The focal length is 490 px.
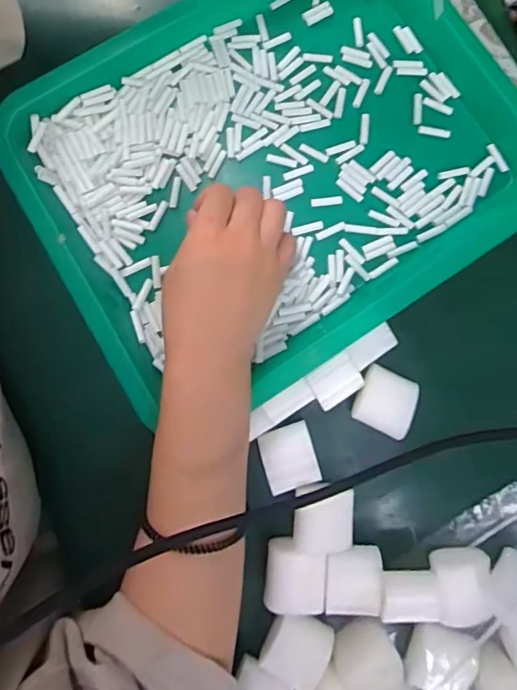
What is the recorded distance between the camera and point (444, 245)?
13.24 inches

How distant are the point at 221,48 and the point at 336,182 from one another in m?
0.13

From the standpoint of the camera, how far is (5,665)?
0.28m

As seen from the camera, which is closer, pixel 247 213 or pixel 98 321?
pixel 247 213

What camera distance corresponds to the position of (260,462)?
0.35 metres

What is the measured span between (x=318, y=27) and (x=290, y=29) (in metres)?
0.02

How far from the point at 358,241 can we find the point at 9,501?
25.3cm

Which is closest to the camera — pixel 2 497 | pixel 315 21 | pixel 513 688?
pixel 2 497

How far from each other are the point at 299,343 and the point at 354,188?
0.12 metres

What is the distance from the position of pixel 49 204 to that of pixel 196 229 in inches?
4.54

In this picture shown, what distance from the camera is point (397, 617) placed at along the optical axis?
35.4cm

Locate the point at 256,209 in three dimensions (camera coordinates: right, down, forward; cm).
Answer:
(-0.1, -9.1, 30.1)

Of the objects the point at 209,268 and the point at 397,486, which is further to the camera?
the point at 397,486

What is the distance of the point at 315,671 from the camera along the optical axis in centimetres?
36.3

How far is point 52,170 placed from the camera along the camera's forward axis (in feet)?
1.05

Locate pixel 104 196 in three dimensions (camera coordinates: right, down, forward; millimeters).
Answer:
(-106, -108, 327)

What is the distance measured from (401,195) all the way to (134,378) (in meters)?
0.22

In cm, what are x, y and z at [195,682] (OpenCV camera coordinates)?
(-3.0, 15.0, 30.5)

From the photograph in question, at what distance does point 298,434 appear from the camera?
35.1 centimetres

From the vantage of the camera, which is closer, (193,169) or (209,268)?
(209,268)

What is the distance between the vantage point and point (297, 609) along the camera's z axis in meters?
0.35

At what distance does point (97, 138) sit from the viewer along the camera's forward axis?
1.050 ft

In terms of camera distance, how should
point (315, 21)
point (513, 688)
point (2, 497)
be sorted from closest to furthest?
point (2, 497)
point (315, 21)
point (513, 688)
